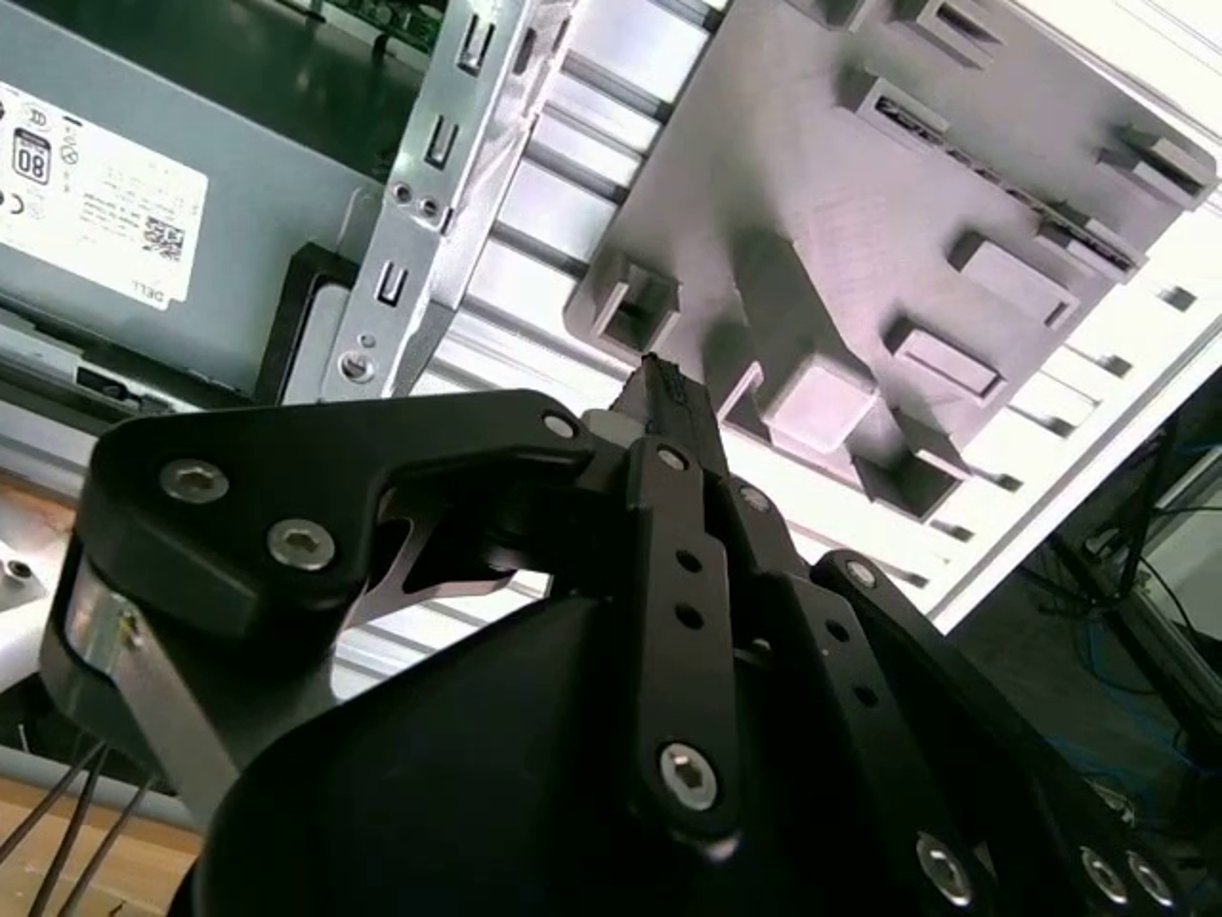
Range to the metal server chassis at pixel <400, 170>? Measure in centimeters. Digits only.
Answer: 17.5
